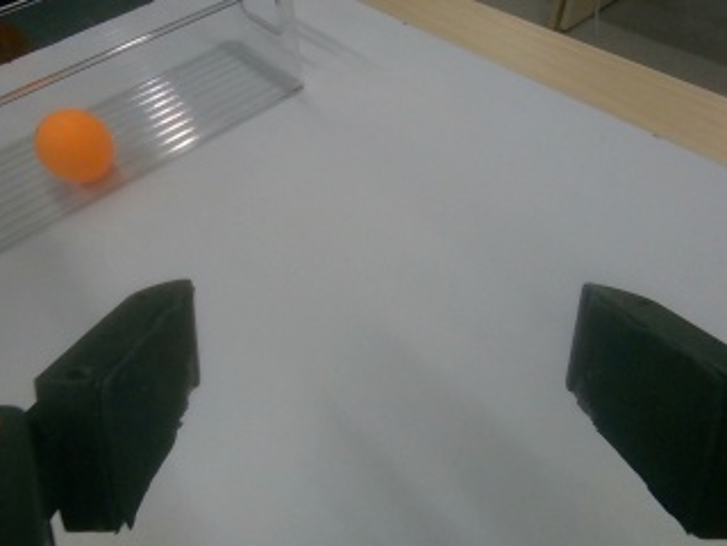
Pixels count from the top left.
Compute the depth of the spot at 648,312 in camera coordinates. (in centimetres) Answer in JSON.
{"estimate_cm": 8.7}
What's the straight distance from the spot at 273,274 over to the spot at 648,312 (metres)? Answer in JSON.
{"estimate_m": 0.180}
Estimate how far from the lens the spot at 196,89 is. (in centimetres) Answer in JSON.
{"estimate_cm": 33.4}
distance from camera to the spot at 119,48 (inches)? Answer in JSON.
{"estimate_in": 9.3}
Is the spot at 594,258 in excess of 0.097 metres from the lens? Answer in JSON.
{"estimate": true}
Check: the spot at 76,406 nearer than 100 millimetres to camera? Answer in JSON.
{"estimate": true}
